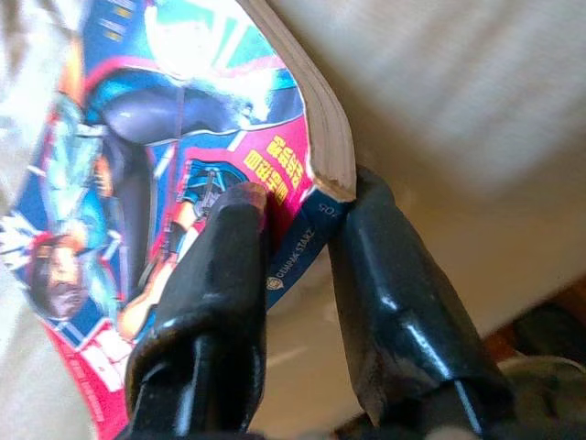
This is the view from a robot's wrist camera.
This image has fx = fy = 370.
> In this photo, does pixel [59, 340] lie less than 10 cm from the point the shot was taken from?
No
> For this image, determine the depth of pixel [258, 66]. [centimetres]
Close to 10.7 cm.
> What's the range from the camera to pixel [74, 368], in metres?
Pixel [74, 368] sits about 0.197 m away.
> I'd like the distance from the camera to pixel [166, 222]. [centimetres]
Around 14.3 cm.
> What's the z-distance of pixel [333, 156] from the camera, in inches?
Looks like 3.1 in.
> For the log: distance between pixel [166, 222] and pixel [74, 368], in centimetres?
It comes to 11.8 cm.
